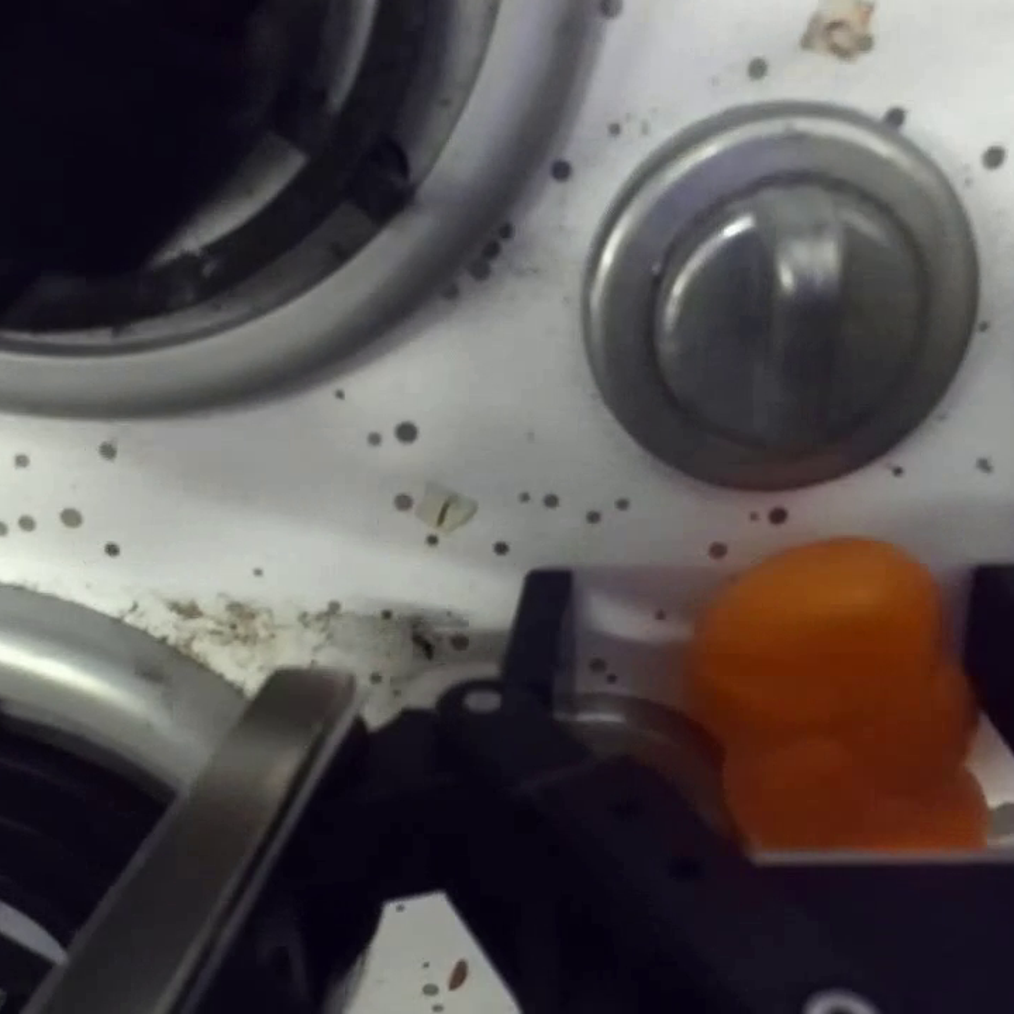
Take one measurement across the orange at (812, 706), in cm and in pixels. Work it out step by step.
True size ~ 4.2 cm
Edges: (697, 722), (968, 685)
Size in the image = sqrt((968 - 697)**2 + (722 - 685)**2) = 274 px
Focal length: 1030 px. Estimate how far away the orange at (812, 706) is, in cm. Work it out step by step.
Depth = focal length * true size / size in the image = 1030 * 4.2 / 274 = 15.8 cm
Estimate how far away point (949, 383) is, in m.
0.144
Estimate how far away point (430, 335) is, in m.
0.144
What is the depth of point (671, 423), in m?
0.144
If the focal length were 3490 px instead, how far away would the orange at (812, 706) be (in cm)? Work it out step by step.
Depth = focal length * true size / size in the image = 3490 * 4.2 / 274 = 53.5 cm
